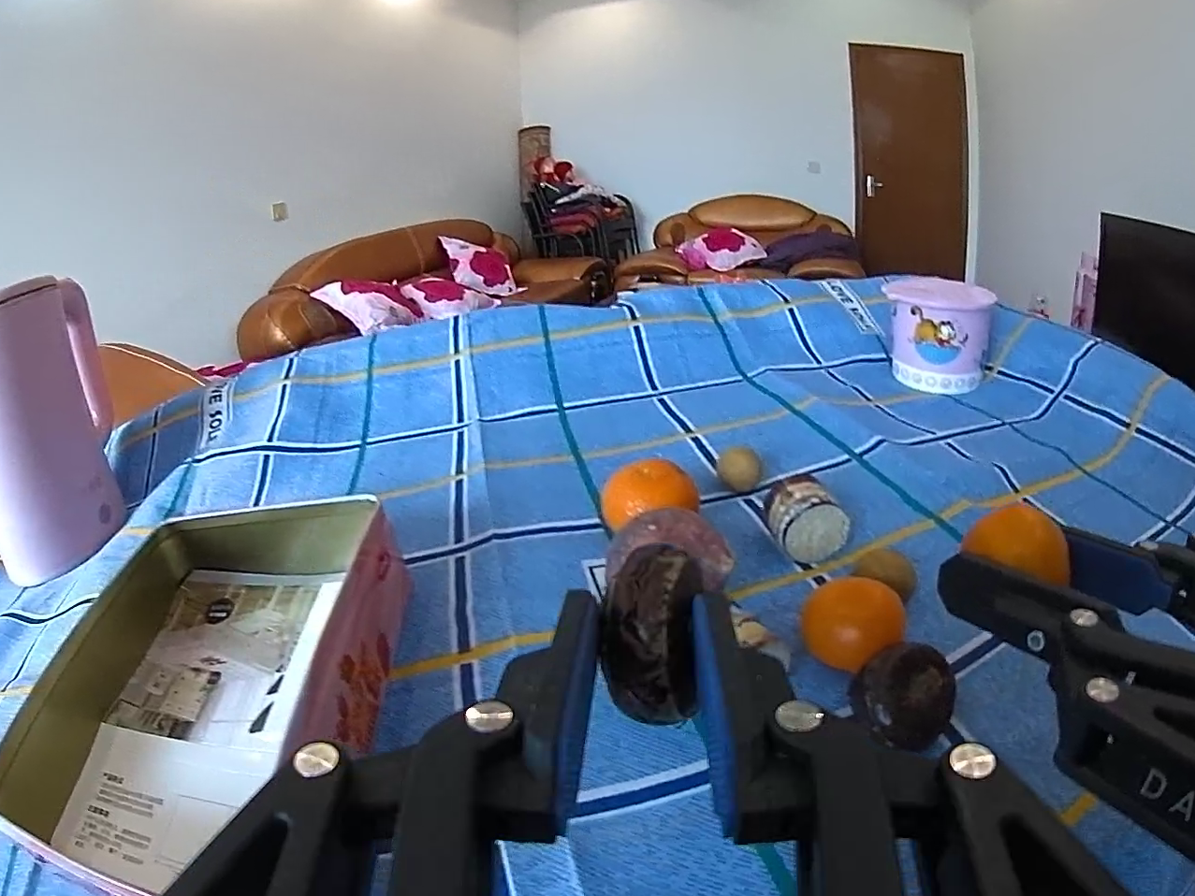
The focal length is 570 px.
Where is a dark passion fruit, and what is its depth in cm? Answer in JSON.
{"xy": [648, 598], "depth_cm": 11.6}
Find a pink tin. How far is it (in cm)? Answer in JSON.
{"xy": [939, 323], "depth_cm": 40.8}
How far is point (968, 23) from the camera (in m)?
2.774
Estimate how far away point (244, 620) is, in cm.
22.5
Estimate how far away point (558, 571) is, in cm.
25.8
